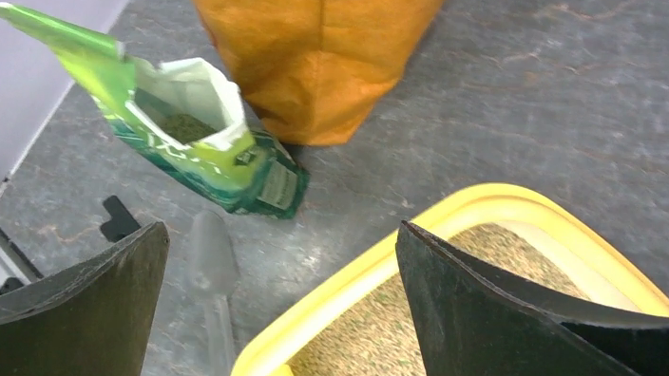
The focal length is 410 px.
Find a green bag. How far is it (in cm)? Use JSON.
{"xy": [146, 102], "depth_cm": 34.3}
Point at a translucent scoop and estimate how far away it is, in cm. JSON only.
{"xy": [213, 273], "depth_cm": 49.3}
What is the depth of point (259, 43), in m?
0.405
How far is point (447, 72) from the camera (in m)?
0.491
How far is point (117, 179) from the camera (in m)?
0.619
